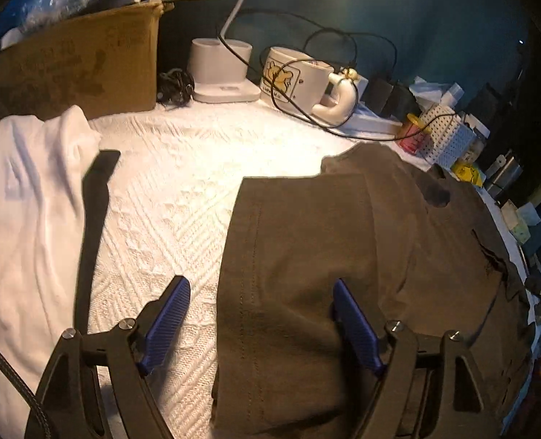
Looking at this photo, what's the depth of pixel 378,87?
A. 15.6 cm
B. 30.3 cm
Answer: B
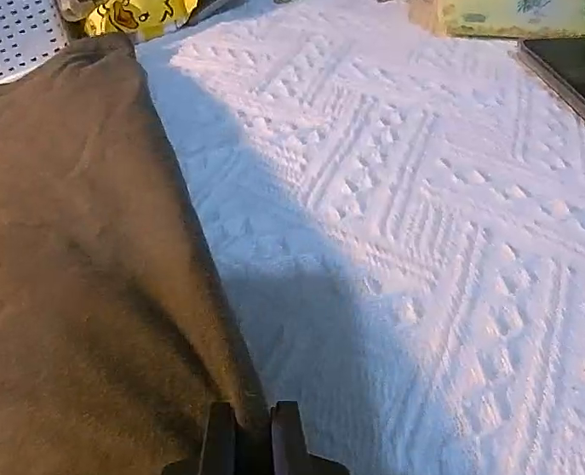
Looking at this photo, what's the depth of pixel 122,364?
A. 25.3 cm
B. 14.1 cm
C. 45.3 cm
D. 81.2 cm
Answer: B
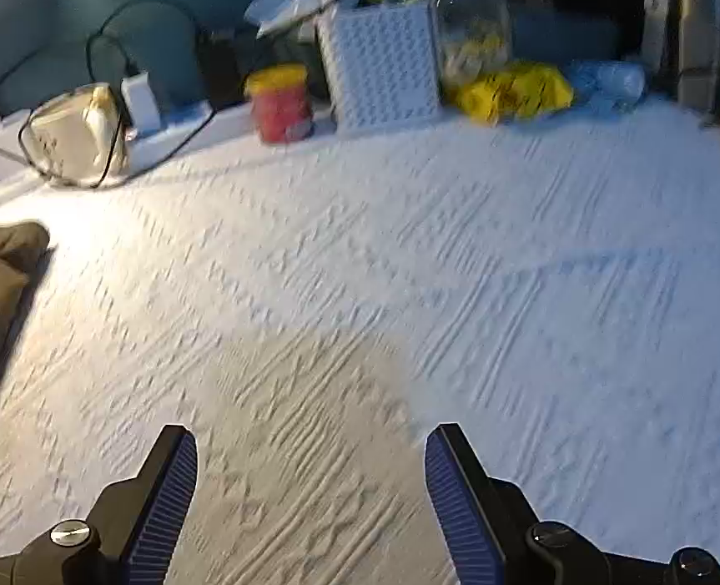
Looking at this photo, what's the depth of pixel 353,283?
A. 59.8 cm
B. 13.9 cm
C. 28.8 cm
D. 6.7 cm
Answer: C
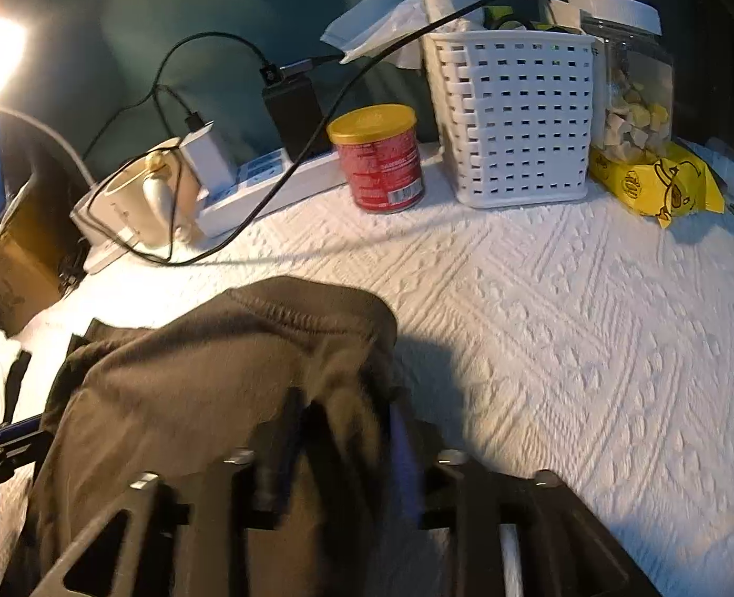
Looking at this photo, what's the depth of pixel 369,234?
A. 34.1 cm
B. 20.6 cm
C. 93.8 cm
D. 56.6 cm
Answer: B
